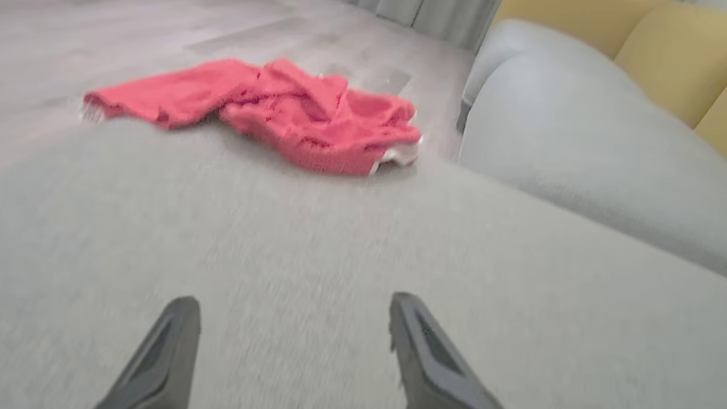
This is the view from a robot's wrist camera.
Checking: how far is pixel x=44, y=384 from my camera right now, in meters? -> The depth is 0.175 m.
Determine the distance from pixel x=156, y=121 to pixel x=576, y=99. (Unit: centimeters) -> The distance is about 97.8 cm.
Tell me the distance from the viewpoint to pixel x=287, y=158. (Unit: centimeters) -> 38.4 cm or so.
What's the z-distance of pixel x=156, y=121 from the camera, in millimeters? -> It's 391 mm away.
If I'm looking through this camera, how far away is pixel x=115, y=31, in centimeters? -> The depth is 167.5 cm.
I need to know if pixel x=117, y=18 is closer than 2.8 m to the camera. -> yep
